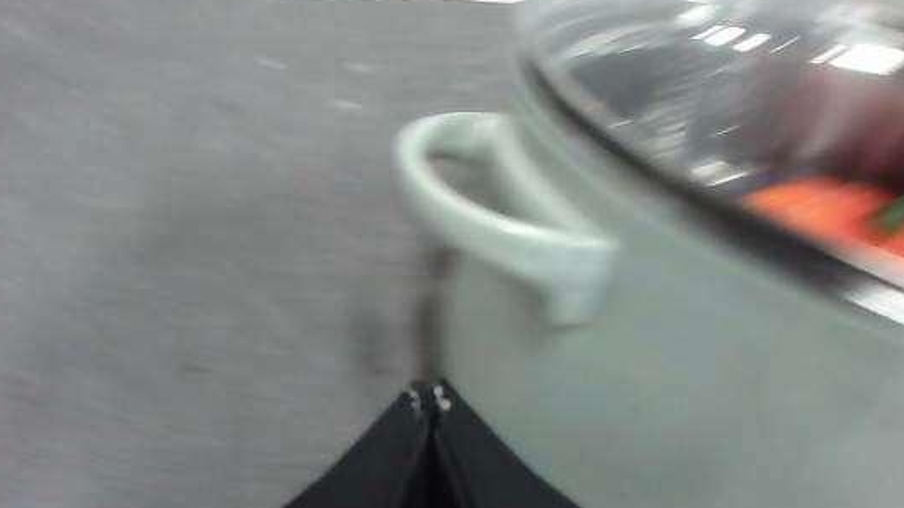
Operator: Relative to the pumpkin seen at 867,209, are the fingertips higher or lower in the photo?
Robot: lower
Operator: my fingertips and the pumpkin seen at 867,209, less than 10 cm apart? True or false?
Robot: false
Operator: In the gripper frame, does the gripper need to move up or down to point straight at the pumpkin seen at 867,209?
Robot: down
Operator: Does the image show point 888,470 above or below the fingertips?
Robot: below
